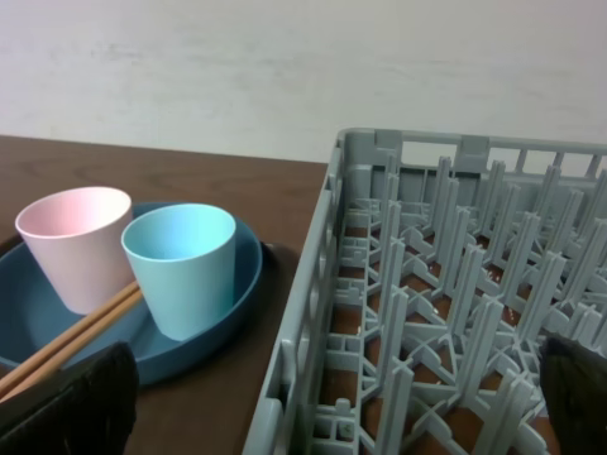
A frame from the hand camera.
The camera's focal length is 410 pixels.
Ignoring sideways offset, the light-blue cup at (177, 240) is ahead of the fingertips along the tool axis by 20.8 centimeters.
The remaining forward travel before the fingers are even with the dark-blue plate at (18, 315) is 17.5 centimeters.
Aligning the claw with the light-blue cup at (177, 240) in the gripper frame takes 11.8 centimeters left and 7.0 centimeters down.
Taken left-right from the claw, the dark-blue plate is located 23.4 centimeters left.
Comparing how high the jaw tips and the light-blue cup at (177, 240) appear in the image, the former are lower.
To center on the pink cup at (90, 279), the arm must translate left.
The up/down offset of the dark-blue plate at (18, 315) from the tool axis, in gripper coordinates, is 11.6 centimeters down.
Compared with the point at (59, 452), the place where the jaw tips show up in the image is higher.
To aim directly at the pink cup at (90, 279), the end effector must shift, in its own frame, down.
